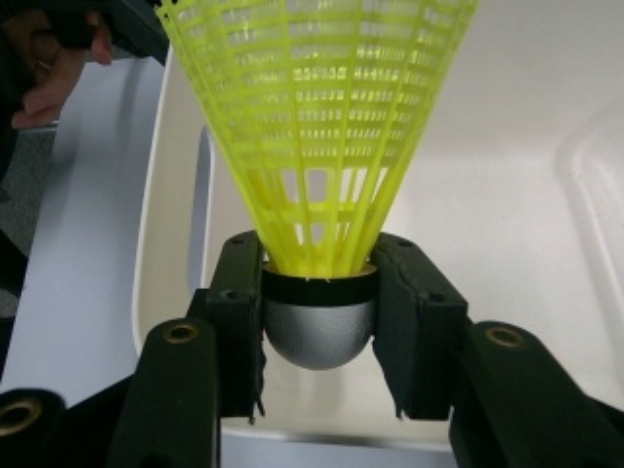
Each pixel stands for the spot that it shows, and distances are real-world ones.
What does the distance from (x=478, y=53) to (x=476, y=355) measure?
21.1cm

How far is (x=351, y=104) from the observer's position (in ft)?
0.237

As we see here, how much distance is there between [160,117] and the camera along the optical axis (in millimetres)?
146

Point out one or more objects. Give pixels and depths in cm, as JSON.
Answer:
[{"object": "bin", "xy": [603, 176], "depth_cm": 28.8}, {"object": "shuttlecock", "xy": [320, 147], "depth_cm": 7.6}]

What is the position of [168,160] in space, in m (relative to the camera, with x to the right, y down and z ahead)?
(-0.052, -0.027, 0.150)

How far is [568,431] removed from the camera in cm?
5.2

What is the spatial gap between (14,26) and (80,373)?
0.208 metres

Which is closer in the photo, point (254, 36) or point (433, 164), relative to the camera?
point (254, 36)

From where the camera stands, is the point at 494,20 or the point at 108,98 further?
the point at 108,98

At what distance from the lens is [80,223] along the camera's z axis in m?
0.297

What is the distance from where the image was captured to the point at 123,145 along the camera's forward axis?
0.321 metres

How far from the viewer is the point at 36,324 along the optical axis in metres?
0.269

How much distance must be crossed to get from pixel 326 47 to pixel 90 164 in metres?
0.304

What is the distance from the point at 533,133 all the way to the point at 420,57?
0.839 feet

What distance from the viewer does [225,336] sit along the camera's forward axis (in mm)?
72

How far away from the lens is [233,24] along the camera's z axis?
0.067m

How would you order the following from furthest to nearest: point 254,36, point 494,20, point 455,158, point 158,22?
point 455,158 → point 494,20 → point 158,22 → point 254,36

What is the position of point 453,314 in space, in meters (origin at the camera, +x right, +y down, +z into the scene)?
(0.023, 0.013, 0.073)
